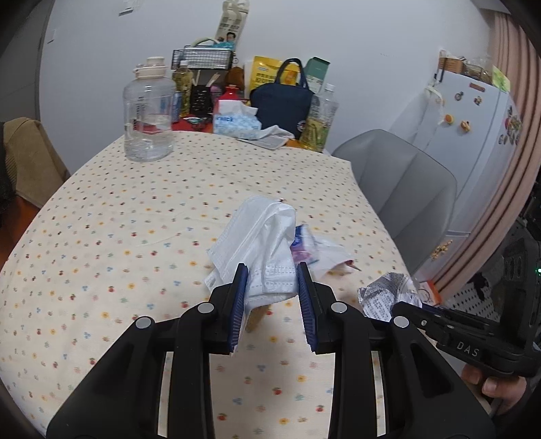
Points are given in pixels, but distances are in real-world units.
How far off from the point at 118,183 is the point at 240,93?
70.0cm

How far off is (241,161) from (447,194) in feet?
1.945

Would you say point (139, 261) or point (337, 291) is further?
point (337, 291)

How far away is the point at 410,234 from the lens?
1.766 ft

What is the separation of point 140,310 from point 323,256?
0.207 metres

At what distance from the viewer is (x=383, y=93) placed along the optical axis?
2.871ft

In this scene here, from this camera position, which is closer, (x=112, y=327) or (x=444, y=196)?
(x=112, y=327)

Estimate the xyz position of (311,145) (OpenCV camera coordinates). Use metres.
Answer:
(0.132, -0.240, 0.642)

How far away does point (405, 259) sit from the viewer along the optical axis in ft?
1.729

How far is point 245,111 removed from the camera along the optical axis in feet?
1.823

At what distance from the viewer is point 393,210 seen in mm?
607

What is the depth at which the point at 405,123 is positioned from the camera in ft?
3.166

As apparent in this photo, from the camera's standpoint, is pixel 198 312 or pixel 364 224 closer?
pixel 198 312

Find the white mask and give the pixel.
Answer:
(261, 243)

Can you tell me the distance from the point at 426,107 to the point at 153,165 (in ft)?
4.583

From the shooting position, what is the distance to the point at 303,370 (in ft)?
0.531

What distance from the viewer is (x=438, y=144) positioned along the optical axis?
2.740 ft

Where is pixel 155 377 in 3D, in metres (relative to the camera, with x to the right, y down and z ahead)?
(-0.040, 0.056, 0.049)
